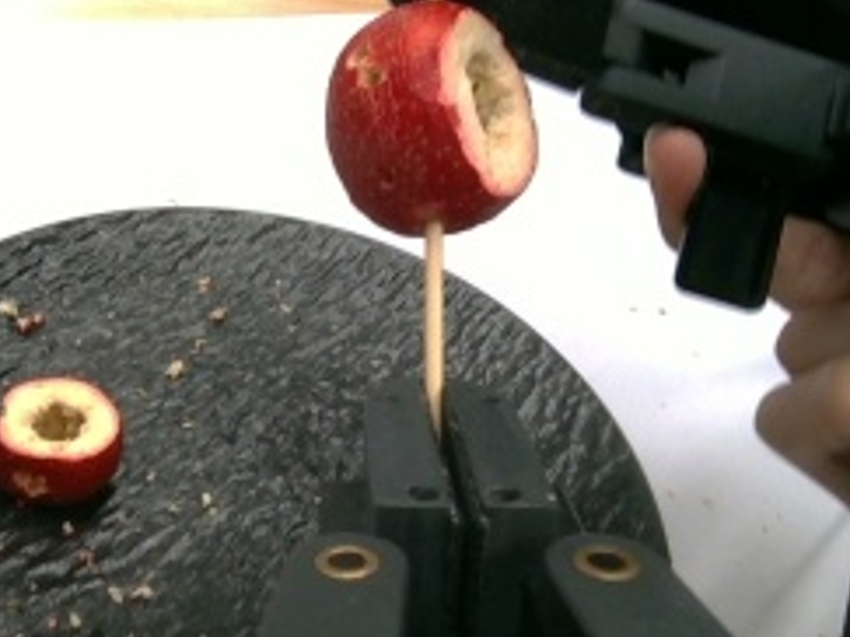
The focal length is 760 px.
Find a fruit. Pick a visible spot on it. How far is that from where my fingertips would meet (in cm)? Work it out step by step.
Where the fingertips would meet: pixel (422, 442), depth ≈ 11.2 cm
Fruit: pixel (57, 418), depth ≈ 17.6 cm
Ahead = object depth - fingertip depth = 17.6 - 11.2 = 6.4 cm
Right of the fingertips ≈ -7.9 cm
Down from the fingertips ≈ -0.2 cm
Straight-line distance = sqrt(ahead^2 + right^2 + down^2) = sqrt(6.4^2 + (-7.9)^2 + (-0.2)^2) = 10.2 cm
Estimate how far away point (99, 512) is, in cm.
17.7
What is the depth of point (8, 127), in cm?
30.3
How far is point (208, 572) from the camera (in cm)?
17.4
